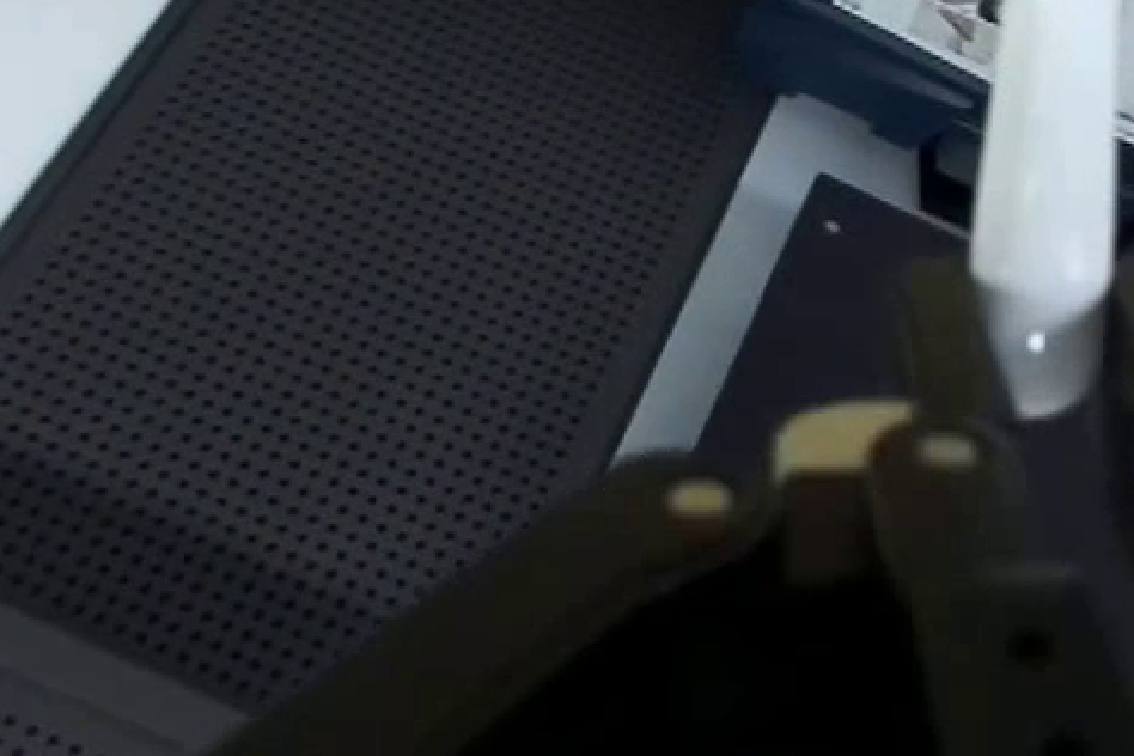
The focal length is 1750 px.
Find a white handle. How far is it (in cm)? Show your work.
Pixel: (1044, 168)
Edge pixels: (993, 81), (1115, 90)
Span in the image = √((1115 - 993)² + (90 - 81)²) = 122 px
Physical span ≈ 1.1 cm
Depth = focal length × physical span / span in the image = 1750 × 1.1 / 122 = 15.8 cm
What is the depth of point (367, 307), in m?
0.867
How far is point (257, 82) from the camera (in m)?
0.917
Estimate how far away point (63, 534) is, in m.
0.781
